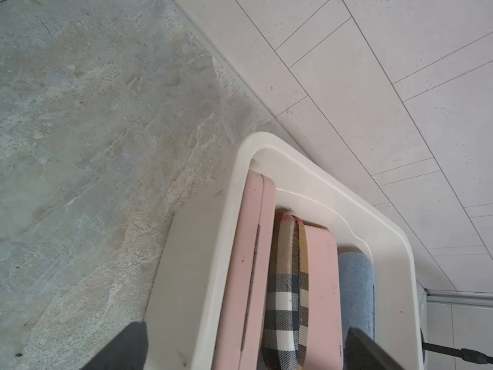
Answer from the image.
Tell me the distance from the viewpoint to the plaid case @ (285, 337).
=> approx. 0.240 m
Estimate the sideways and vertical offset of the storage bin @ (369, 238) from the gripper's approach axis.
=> right: 0.168 m and down: 0.130 m
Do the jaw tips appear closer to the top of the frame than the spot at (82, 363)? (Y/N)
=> Y
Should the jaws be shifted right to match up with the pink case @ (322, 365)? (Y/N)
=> Y
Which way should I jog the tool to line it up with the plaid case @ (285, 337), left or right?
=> right
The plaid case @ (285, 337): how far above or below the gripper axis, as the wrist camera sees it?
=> down: 0.140 m
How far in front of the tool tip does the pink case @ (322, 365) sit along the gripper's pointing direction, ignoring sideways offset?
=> approx. 0.087 m
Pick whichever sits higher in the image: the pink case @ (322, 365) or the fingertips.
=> the fingertips
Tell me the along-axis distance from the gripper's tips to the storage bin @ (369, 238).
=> approx. 0.218 m
